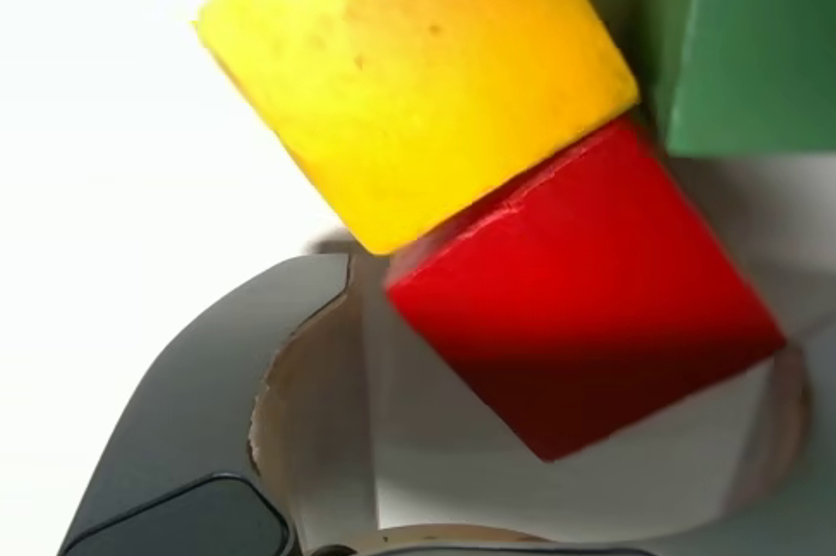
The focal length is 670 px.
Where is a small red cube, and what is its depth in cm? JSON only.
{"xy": [575, 311], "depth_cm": 9.8}
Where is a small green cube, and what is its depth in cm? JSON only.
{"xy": [785, 28], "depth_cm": 7.0}
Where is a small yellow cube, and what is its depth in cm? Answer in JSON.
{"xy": [418, 62], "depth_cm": 8.4}
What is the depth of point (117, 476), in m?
0.077
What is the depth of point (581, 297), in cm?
9.7
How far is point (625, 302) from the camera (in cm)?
9.6
